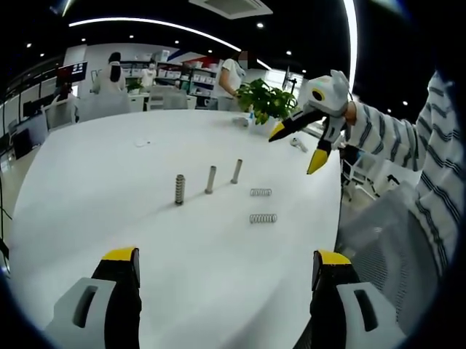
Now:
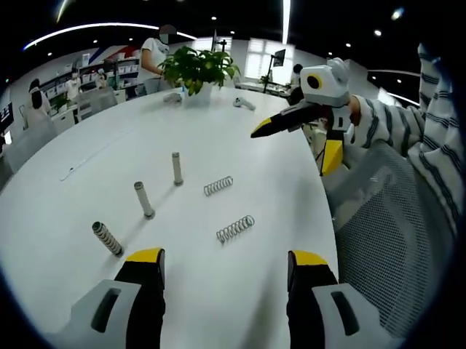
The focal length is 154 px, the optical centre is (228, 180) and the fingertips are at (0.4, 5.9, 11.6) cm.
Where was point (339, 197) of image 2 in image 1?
[348, 232]
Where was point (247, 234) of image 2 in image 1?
[269, 225]
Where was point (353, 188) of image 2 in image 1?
[360, 228]
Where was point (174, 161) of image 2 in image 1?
[237, 164]
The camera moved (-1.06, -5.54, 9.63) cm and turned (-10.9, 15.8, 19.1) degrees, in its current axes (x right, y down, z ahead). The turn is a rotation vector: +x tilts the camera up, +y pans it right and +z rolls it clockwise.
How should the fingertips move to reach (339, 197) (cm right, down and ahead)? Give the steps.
Match in image 1: (348, 232)
Lens distortion: too large to triangulate
Depth by eye: about 25.0 cm
Right of the camera: about 22.4 cm
Down from the camera: about 3.4 cm
From the fingertips = (right, down, depth) - fingertips = (22.4, 3.4, 25.0) - (0.4, 5.9, 11.6) = (22.0, -2.5, 13.4) cm
Is that point where the fingertips would close? no
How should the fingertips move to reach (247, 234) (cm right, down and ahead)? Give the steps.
Match in image 1: (269, 225)
Lens distortion: small
Corrected for the turn = (269, 225) rotated by (10.9, -15.8, -19.1) degrees = (232, 186)
Disparity in y = 186 - 234 = -48 px
Pixels from centre = 186 - 180 = 6 px
Depth = (focal length * move down - pixels from centre * move ahead) / disparity = (154 * (-5.54) - 6 * 9.63) / (-48) = (-853.16 - 57.78) / (-48) = -910.94 / (-48) = 19.0 cm
Right of the camera: about 2.4 cm
Down from the camera: about 7.0 cm
From the fingertips = (right, down, depth) - fingertips = (2.4, 7.0, 19.0) - (0.4, 5.9, 11.6) = (2.0, 1.1, 7.4) cm
Is that point where the fingertips would close? no
